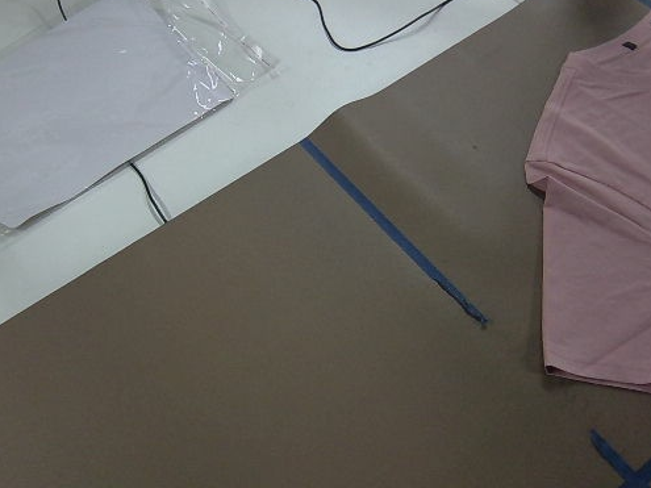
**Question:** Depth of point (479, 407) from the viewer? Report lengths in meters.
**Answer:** 0.464

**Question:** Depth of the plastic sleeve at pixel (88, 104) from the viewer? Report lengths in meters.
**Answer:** 0.793

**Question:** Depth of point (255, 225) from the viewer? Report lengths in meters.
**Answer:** 0.563

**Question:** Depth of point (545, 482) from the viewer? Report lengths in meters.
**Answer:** 0.434

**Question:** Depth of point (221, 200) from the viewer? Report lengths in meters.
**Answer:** 0.580

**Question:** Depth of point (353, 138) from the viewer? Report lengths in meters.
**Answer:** 0.605

